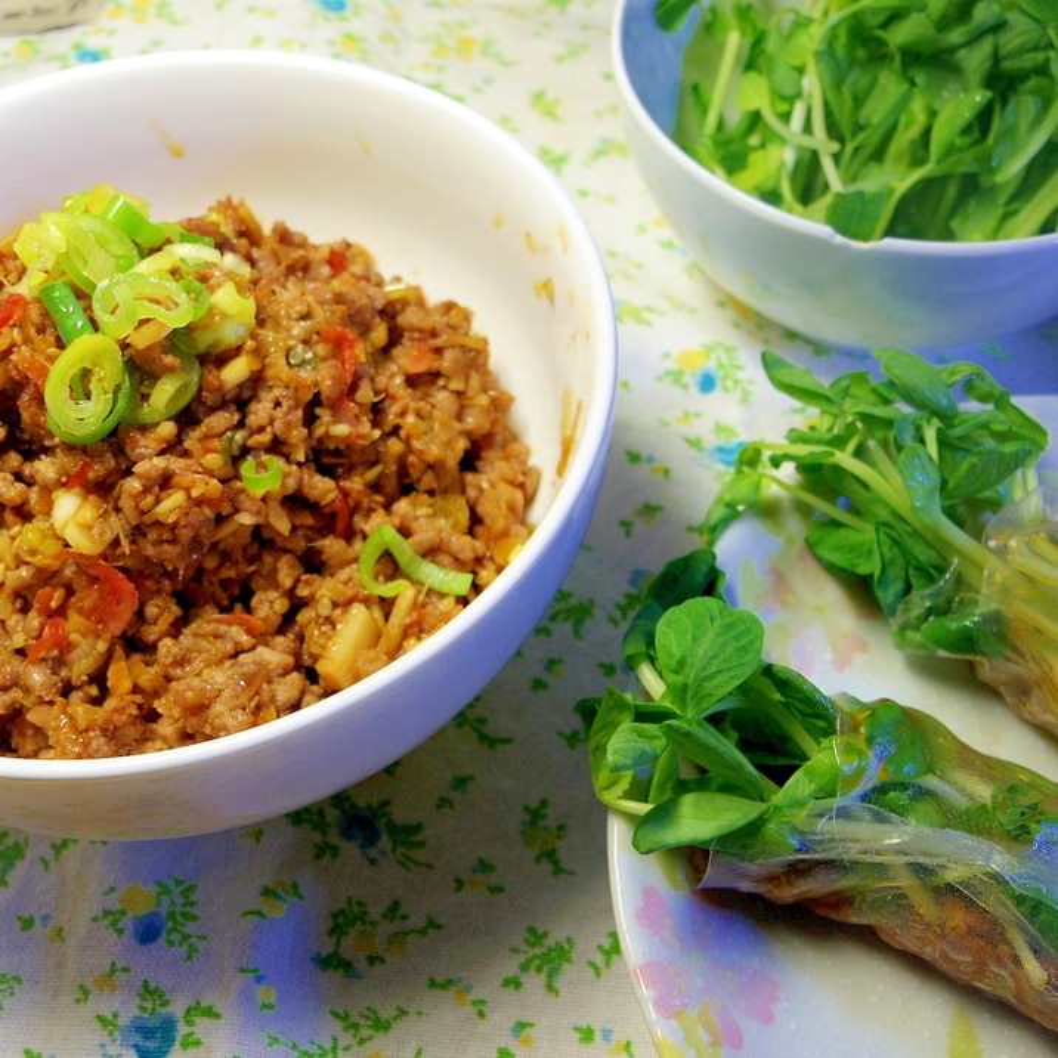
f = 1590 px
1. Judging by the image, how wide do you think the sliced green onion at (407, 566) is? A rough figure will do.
approx. 1 centimetre
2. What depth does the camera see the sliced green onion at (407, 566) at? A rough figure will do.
approx. 34 centimetres
